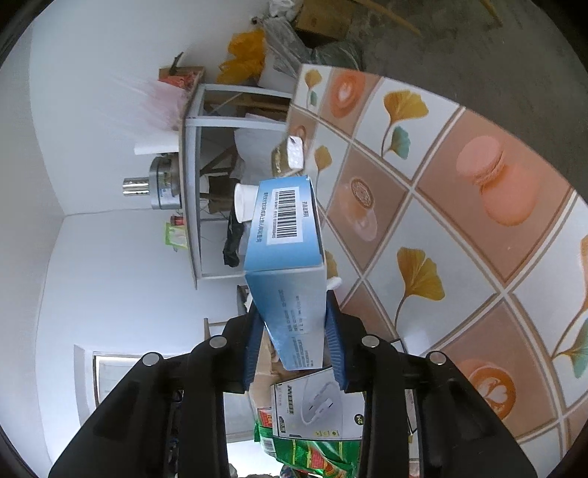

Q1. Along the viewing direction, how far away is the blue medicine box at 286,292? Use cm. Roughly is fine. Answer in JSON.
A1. {"result_cm": 9}

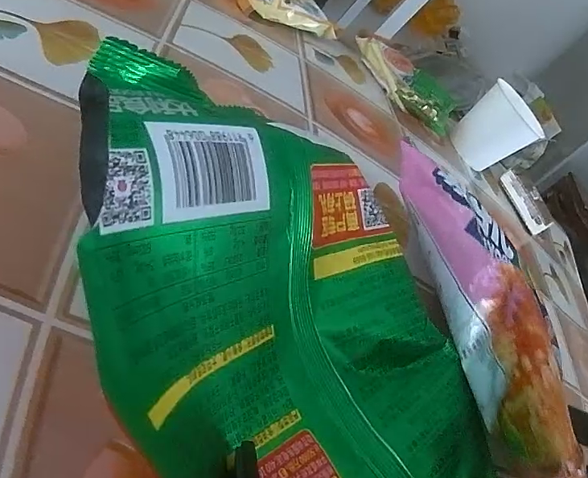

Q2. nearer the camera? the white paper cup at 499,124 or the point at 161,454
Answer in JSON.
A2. {"result": "point at 161,454"}

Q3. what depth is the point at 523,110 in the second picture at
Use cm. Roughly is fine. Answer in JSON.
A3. {"result_cm": 48}

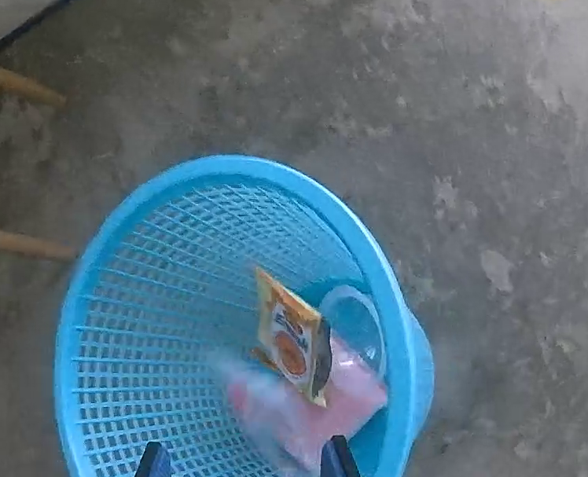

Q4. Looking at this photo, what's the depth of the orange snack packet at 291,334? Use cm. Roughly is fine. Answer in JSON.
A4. {"result_cm": 37}

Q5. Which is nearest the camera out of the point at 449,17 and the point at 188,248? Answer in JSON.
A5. {"result": "point at 188,248"}

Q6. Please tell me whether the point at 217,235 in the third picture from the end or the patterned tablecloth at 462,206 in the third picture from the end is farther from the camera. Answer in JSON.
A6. {"result": "point at 217,235 in the third picture from the end"}

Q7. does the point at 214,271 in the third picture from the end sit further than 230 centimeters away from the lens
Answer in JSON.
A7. {"result": false}

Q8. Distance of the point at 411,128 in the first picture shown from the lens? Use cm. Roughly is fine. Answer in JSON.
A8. {"result_cm": 15}

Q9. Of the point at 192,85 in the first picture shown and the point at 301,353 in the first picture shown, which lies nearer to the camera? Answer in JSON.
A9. {"result": "point at 301,353 in the first picture shown"}

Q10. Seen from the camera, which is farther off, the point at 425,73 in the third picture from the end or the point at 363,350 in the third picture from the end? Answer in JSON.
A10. {"result": "point at 425,73 in the third picture from the end"}

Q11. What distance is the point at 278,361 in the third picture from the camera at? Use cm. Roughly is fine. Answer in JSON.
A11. {"result_cm": 39}

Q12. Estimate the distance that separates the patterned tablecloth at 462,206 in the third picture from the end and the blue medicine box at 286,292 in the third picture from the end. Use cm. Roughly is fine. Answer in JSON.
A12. {"result_cm": 12}

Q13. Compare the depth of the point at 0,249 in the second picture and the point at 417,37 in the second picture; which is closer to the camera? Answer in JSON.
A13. {"result": "point at 0,249 in the second picture"}

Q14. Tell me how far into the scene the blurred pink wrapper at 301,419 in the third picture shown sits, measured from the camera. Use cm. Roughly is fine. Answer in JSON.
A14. {"result_cm": 38}

